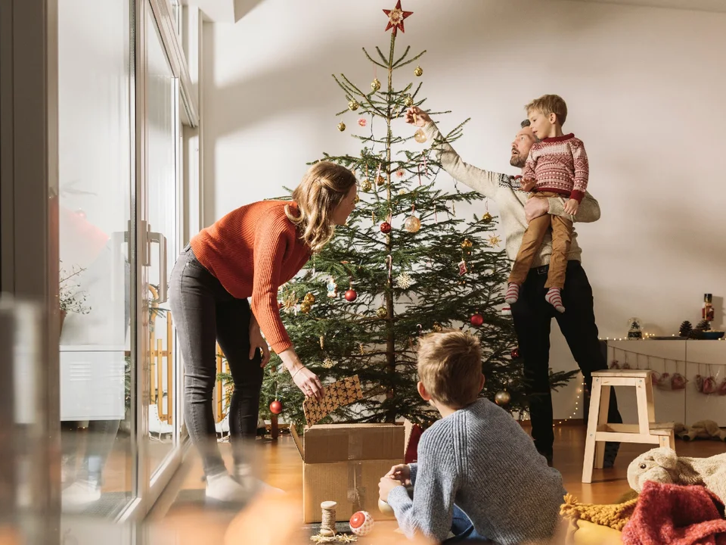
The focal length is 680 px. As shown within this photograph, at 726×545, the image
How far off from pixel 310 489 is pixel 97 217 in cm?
104

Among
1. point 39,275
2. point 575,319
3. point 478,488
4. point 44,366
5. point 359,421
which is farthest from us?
point 575,319

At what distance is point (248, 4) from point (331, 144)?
0.96 metres

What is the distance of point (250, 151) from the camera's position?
4.01 meters

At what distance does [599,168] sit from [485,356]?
2010 millimetres

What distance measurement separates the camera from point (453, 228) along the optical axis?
285cm

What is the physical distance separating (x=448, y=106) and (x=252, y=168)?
4.14ft

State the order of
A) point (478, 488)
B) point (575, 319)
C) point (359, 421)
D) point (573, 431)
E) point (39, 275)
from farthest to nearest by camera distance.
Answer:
point (573, 431) > point (575, 319) > point (359, 421) > point (478, 488) > point (39, 275)

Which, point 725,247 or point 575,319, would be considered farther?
point 725,247

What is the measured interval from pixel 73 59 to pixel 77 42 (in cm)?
8

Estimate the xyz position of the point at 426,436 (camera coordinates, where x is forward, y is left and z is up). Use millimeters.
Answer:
(1440, -134, -344)

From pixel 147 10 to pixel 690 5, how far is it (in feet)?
12.0

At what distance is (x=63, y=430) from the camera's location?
1212 millimetres

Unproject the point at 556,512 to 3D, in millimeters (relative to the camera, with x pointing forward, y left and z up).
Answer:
(1456, -409, -508)

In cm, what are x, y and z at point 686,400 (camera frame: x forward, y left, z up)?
(408, -191, -76)

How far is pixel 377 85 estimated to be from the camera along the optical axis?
2.77m

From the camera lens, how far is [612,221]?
14.2 ft

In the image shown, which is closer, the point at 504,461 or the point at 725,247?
the point at 504,461

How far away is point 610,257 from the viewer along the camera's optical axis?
432cm

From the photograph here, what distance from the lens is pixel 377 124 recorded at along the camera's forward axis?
4.11 meters

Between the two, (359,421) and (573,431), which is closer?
(359,421)

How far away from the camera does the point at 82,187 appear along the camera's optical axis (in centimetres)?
139

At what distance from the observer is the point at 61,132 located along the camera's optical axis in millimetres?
1169
